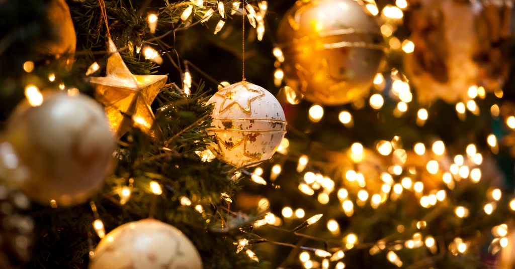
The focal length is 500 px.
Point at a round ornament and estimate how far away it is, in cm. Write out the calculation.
Position in the image: (245, 124)
Edge pixels: (244, 164), (247, 82)
Size in pixels = sqrt((247 - 244)**2 + (164 - 82)**2) = 82 px
Actual size ~ 8.1 cm
Depth = focal length * actual size / size in pixels = 500 * 8.1 / 82 = 49.4 cm
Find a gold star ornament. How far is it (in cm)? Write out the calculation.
Position in the image: (128, 96)
Edge pixels: (107, 40), (155, 140)
Size in pixels = sqrt((155 - 107)**2 + (140 - 40)**2) = 111 px
Actual size ~ 9.5 cm
Depth = focal length * actual size / size in pixels = 500 * 9.5 / 111 = 42.8 cm
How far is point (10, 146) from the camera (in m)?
0.321
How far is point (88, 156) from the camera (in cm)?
32.8
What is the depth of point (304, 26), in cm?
62.5
